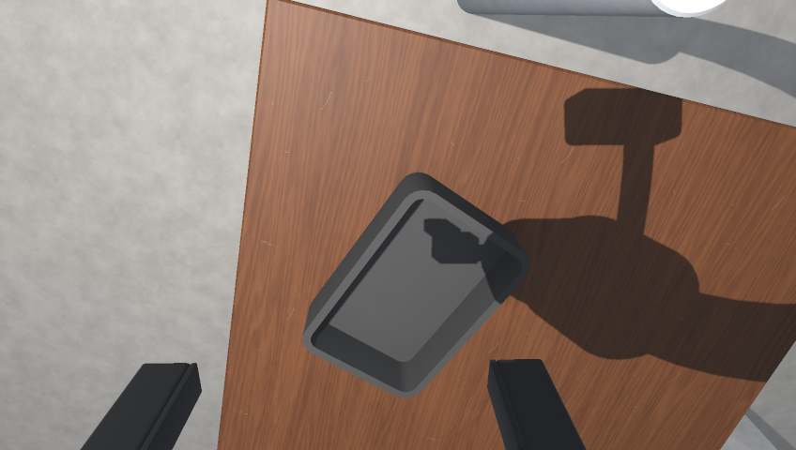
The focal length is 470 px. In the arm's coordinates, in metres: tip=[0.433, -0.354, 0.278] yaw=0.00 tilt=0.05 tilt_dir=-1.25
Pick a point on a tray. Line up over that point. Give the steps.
Tray: pixel (414, 288)
Spot straight below the gripper: (365, 125)
Error right in the picture: about 0.046 m
Error up in the picture: about -0.161 m
Picture right, in the arm's axes = (cos(yaw), sin(yaw)) = (cos(0.00), sin(0.00)) = (1.000, 0.000)
Picture up, in the arm's axes = (-sin(yaw), cos(yaw)) = (0.000, 1.000)
Move = error right * picture right + error up * picture up = 0.046 * (1.000, 0.000) + (-0.161) * (0.000, 1.000) = (0.046, -0.161) m
New position = tip + move = (0.433, -0.354) + (0.046, -0.161) = (0.479, -0.515) m
Distance to move = sqrt(0.046^2 + (-0.161)^2) = 0.167 m
Lined up already (within 0.02 m)? 0.167 >= 0.02, so no
